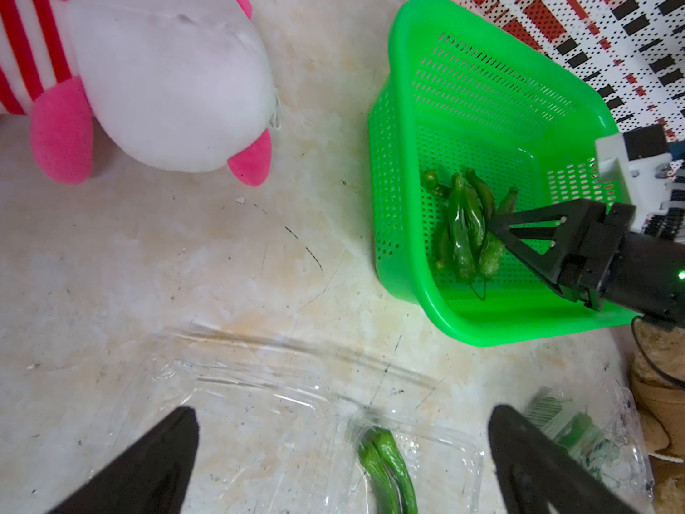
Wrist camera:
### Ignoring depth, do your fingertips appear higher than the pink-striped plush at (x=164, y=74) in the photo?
No.

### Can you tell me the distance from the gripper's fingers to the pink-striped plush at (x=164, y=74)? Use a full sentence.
The pink-striped plush at (x=164, y=74) lies roughly 177 millimeters from the fingertips.

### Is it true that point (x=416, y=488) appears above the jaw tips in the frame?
No.

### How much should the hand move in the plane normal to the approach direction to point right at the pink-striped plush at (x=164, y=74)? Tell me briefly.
Move 93 millimeters left and 92 millimeters up.

